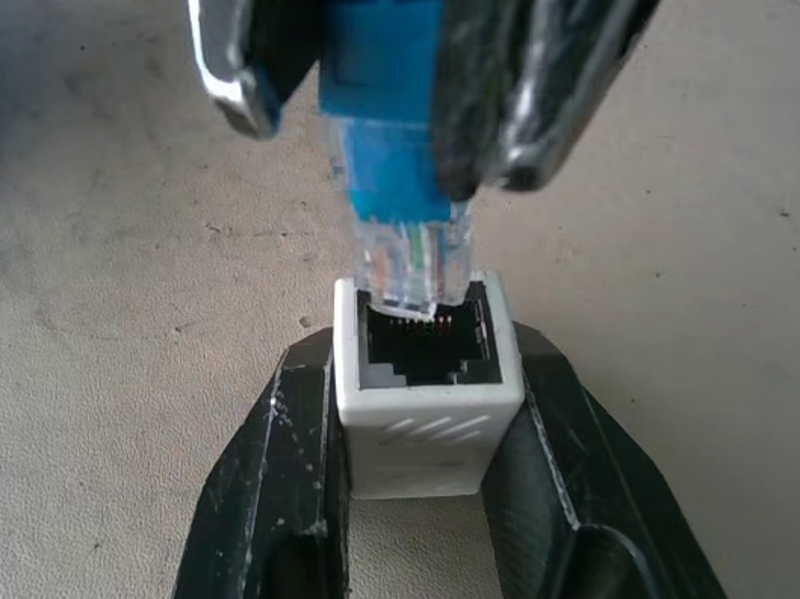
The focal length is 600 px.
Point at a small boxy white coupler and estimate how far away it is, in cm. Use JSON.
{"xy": [430, 391], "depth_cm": 6.7}
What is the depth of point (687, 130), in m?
0.132
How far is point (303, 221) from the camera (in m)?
0.118
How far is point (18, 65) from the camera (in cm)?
14.0
